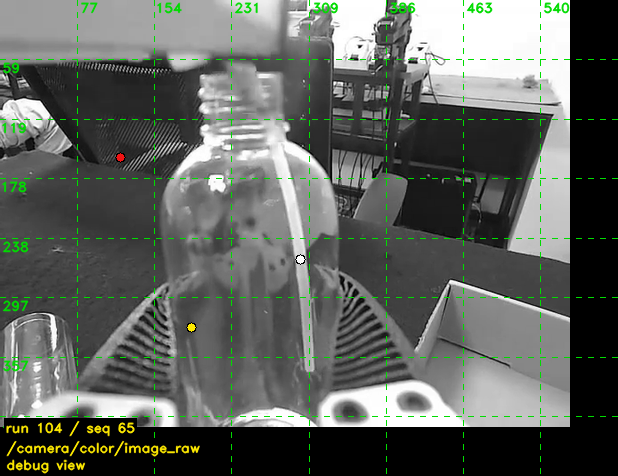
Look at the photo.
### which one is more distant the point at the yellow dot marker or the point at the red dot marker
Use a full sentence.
Given the point at the yellow dot marker and the point at the red dot marker, the farther one from the lens is the point at the red dot marker.

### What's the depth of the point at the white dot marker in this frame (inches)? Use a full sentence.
The camera depth at the point at the white dot marker is 4.7 inches.

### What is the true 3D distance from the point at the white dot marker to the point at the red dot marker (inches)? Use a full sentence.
The Euclidean distance from the point at the white dot marker to the point at the red dot marker measures 20.9 inches.

